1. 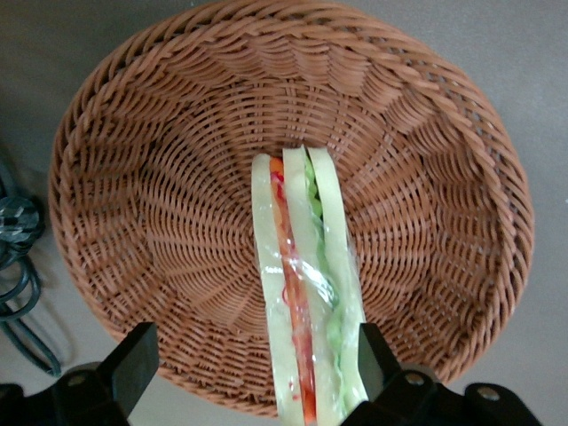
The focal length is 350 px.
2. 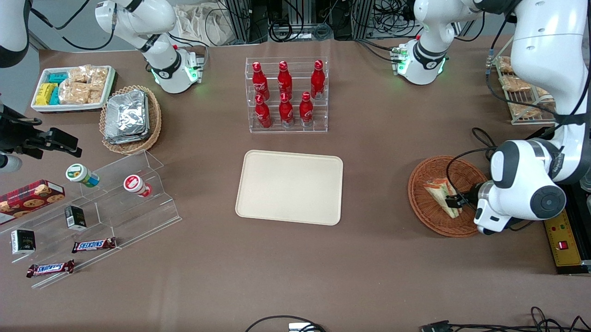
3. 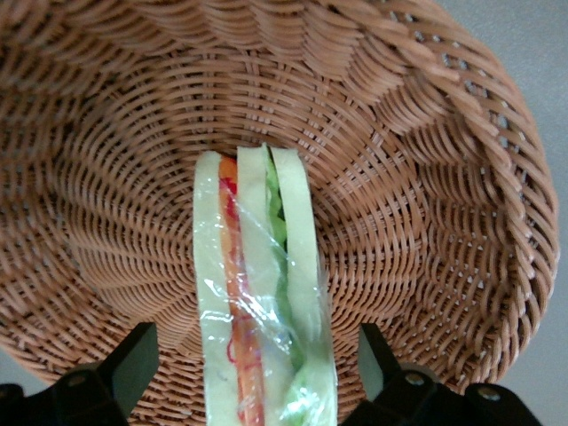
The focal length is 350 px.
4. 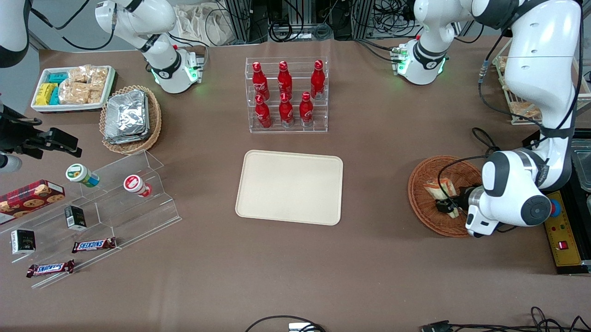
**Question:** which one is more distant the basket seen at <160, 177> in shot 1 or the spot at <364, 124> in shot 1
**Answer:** the basket seen at <160, 177> in shot 1

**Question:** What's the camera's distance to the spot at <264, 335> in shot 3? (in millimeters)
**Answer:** 131 millimetres

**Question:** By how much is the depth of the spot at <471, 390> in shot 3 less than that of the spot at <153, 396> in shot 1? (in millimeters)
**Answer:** 287 millimetres

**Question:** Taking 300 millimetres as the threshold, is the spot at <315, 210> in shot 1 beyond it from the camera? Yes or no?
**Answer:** no

